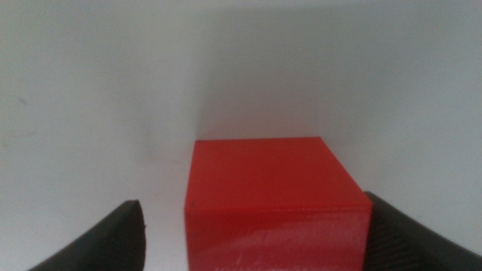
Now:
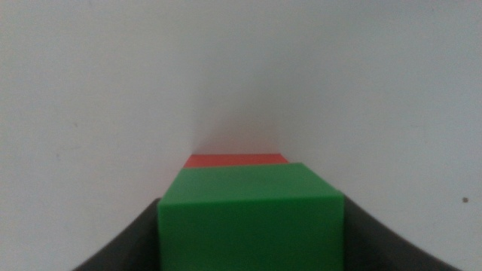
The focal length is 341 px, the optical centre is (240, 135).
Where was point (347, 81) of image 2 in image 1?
[426, 31]
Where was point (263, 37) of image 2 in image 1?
out of view
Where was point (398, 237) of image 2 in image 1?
on the gripper
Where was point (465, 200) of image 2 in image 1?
out of view
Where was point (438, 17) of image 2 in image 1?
out of view
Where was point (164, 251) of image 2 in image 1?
on the gripper
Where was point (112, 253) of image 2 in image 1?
on the gripper
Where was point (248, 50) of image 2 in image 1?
out of view
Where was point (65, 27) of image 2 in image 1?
out of view
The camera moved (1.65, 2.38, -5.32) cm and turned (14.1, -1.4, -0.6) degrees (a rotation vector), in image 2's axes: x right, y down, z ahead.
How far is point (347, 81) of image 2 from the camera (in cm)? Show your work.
In image 1: (426, 31)
Lens distortion: small
Corrected for the turn = (426, 31) rotated by (-14.1, 1.4, 0.6) degrees = (429, 119)
Shift in x = 429 - 347 = 82 px
Pixels from centre = 429 - 240 = 189 px
Depth = (focal length · move right - pixels from centre · move ahead) / shift = (341 · 1.65 - 189 · (-5.32)) / 82 = (562.65 - (-1005.48)) / 82 = 1568.13 / 82 = 19.1 cm
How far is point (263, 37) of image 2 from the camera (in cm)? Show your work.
In image 1: out of view, so can't triangulate
Depth ≈ 18.7 cm
